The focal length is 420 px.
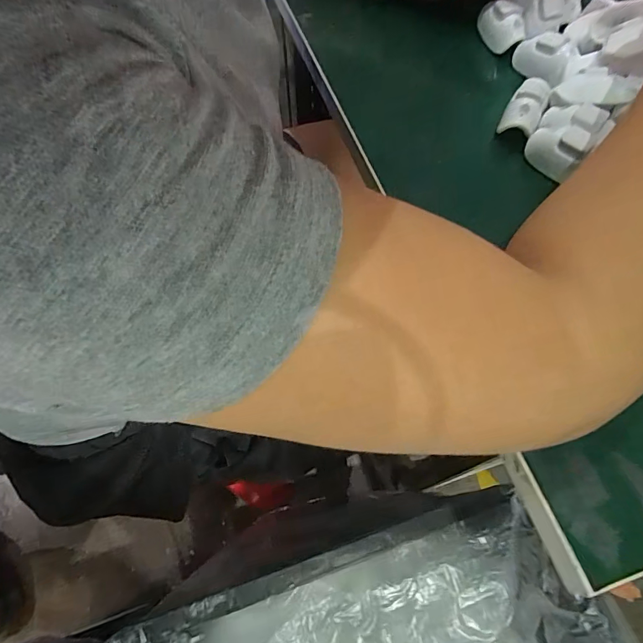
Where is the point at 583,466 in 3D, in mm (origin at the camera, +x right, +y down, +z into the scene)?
(122, 67, 194)

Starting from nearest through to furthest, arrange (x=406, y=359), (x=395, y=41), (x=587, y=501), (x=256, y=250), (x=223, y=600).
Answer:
(x=256, y=250) < (x=406, y=359) < (x=587, y=501) < (x=223, y=600) < (x=395, y=41)

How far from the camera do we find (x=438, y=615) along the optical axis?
287mm

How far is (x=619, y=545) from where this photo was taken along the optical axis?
7.05 inches

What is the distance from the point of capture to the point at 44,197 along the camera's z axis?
0.225 ft

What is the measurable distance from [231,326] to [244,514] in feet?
3.027

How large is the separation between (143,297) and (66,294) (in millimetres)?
13

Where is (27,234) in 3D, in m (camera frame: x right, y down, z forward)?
(-0.048, -0.014, 0.069)

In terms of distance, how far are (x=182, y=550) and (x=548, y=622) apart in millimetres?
773

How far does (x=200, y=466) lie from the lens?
14.43 inches

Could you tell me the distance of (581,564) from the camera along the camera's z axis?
0.175 meters

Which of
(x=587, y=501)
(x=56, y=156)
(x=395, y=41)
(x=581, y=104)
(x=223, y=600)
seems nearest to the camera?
(x=56, y=156)

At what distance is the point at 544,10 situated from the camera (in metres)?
0.322

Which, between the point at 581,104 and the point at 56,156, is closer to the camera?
the point at 56,156

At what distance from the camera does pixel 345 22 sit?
407 millimetres

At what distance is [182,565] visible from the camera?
870mm

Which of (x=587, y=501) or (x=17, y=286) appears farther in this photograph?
(x=587, y=501)

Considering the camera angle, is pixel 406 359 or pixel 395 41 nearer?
pixel 406 359

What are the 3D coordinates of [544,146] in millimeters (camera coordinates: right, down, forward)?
(144, -113, 269)

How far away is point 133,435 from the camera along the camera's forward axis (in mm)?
342

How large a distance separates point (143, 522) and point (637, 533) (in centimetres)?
95.0

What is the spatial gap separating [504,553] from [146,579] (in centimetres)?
81.5
